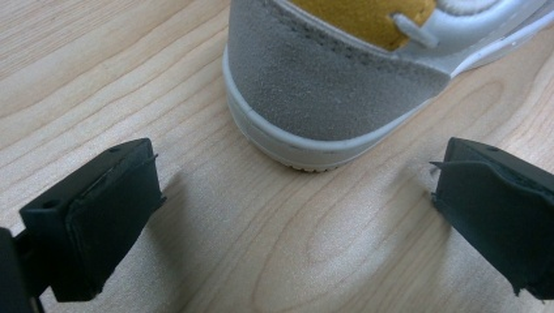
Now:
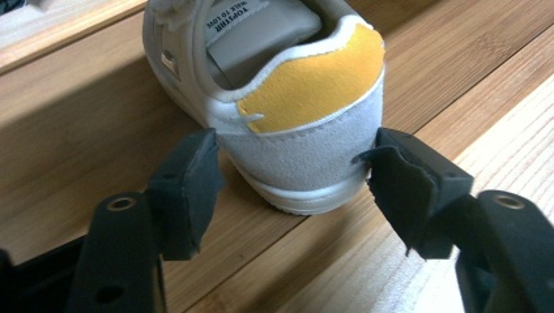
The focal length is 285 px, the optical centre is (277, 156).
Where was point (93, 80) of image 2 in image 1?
out of view
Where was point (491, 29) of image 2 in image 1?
out of view
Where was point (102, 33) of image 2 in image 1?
out of view
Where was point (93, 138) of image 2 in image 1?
out of view
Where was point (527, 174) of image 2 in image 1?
out of view
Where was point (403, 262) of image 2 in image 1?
out of view
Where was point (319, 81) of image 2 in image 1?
out of view
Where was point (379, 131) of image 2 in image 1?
on the gripper
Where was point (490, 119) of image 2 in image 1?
out of view
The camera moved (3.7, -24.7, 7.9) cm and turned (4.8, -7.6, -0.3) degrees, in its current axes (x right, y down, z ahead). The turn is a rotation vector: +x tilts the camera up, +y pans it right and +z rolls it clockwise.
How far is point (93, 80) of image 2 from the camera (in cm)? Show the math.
In image 1: out of view, so can't triangulate
Depth by eye ≈ 17.8 cm
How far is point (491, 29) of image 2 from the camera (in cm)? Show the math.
In image 1: out of view, so can't triangulate
Depth by eye ≈ 16.4 cm
